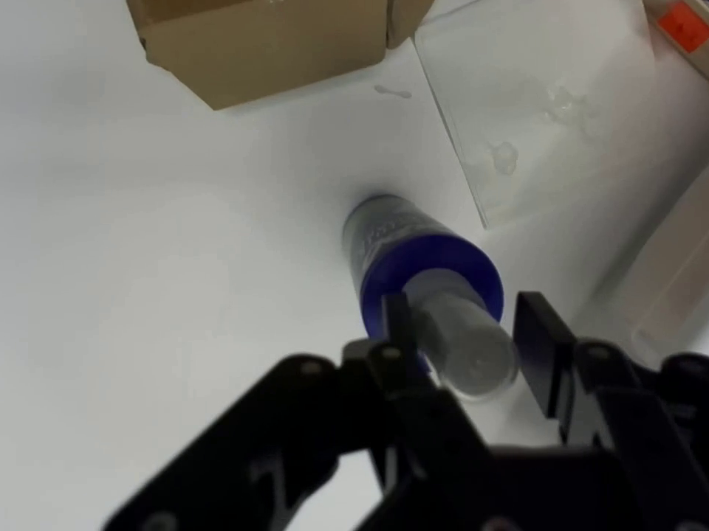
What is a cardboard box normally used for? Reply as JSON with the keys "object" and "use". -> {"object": "cardboard box", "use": "holding, storing or shipping things"}
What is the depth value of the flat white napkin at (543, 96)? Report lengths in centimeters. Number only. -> 31
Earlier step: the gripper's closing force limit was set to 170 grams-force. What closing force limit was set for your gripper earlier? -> The closing force limit was set to 170 grams-force.
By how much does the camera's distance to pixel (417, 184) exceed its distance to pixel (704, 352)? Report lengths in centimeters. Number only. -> 10
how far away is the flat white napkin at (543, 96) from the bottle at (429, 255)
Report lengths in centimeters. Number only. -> 18
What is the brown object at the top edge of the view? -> It is a cardboard box, only partly in view.
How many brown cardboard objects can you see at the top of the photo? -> Just one
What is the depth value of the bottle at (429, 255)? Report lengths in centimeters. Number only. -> 19
